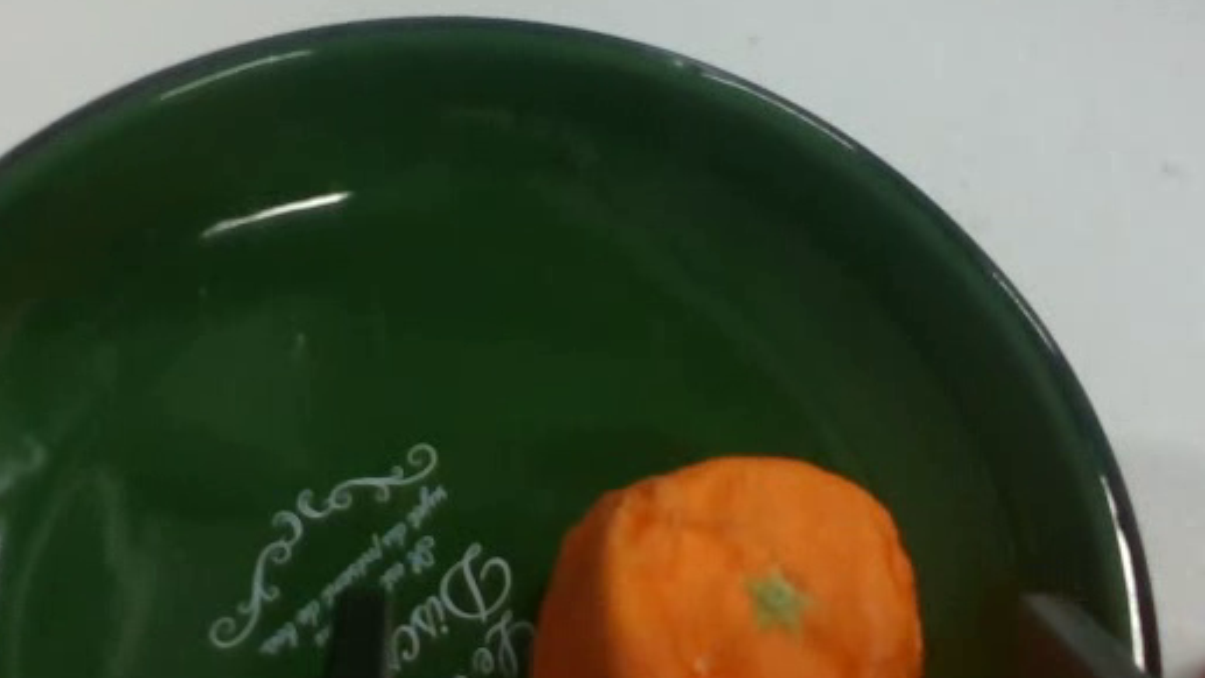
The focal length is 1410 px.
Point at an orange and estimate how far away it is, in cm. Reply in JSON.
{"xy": [733, 644], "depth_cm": 19.4}
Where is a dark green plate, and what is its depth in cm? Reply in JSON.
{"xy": [299, 285], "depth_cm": 27.0}
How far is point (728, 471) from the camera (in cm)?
20.9
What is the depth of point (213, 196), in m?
0.268
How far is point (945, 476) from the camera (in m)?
0.248
